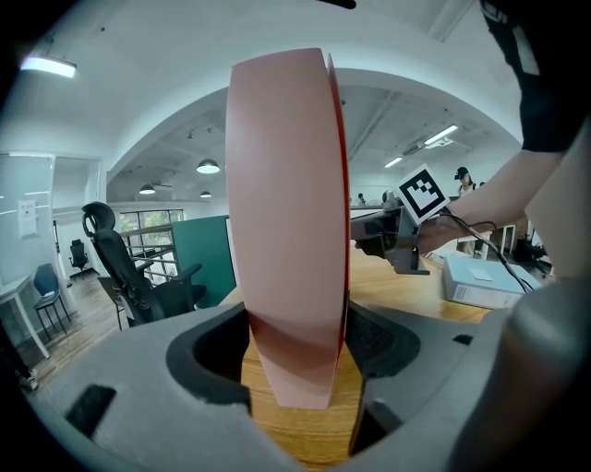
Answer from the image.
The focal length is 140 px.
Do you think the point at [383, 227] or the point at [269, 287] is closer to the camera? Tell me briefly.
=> The closer one is the point at [269, 287].
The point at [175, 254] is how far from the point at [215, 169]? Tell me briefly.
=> Looks like 251.1 cm.
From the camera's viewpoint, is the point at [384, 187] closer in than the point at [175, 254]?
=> No.
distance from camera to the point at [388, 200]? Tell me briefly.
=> Somewhere near 21.1 cm.
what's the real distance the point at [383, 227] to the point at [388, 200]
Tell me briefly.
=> 6.4 cm
